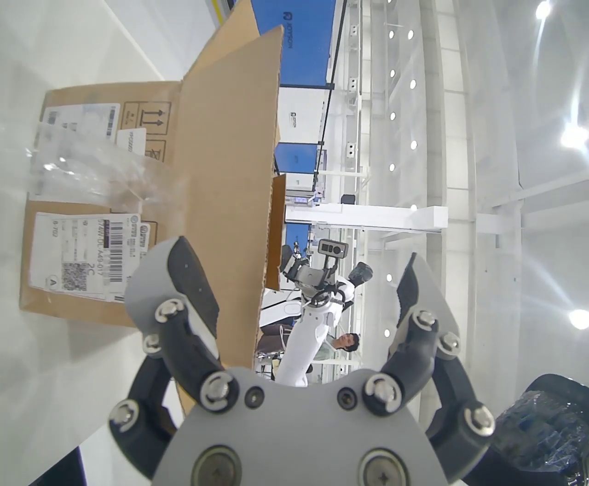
Q1. depth of pixel <360, 196>
A1. 674 cm

Q2. Order pixel <450, 186> and pixel <159, 20> by distance to the camera: which is closest?
A2. pixel <159, 20>

Q3. Depth reading at pixel <214, 64>?
A3. 18 cm

Q4. How far away from the viewer does pixel <502, 65> sit?
A4. 379 cm

